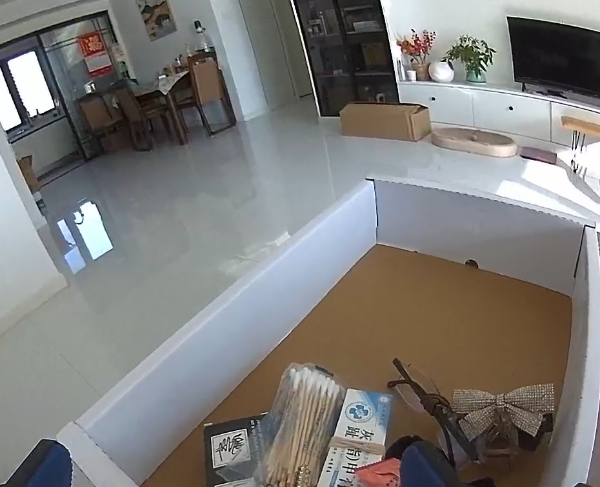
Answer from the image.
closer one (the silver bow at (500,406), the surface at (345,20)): The silver bow at (500,406)
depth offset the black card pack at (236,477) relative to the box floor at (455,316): -174 mm
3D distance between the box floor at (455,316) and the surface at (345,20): 3313 mm
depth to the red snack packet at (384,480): 229 mm
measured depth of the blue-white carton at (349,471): 246 mm
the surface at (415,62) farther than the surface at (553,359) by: 2597 mm
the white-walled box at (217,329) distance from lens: 340 mm
